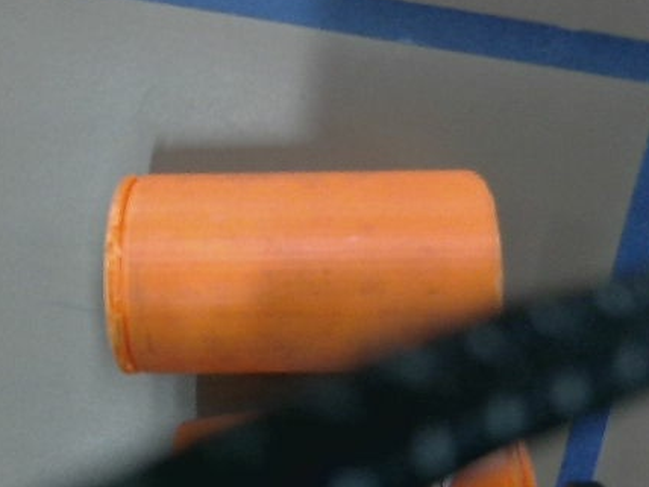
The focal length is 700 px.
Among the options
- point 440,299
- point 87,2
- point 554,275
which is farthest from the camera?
point 554,275

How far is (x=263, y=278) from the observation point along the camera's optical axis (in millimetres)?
147

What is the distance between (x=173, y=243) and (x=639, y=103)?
125 millimetres

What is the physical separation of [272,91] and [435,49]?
0.043 metres

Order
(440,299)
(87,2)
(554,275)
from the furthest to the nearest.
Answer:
(554,275), (87,2), (440,299)

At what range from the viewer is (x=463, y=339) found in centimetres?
16.4

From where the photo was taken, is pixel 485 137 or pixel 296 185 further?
pixel 485 137

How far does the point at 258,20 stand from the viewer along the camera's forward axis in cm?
17.6

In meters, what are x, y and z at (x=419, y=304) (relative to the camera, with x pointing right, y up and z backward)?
(0.020, -0.013, -0.147)

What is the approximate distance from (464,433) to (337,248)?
0.171 ft

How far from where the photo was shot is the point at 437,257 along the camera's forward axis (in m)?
0.147

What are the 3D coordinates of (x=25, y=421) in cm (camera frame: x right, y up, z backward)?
(-8.4, -5.0, -19.3)

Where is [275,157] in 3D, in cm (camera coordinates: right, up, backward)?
(-1.3, 2.3, -18.3)

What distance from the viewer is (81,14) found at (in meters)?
0.173

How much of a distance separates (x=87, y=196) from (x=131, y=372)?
2.08 inches

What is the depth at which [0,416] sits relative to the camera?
19.2cm

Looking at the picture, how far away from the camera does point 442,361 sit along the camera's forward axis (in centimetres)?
16.1

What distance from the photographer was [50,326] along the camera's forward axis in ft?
0.618

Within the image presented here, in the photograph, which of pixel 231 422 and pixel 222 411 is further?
pixel 222 411

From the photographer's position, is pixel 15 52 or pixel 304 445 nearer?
pixel 304 445

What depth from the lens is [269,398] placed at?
0.641 ft

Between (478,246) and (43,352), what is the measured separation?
0.121 m
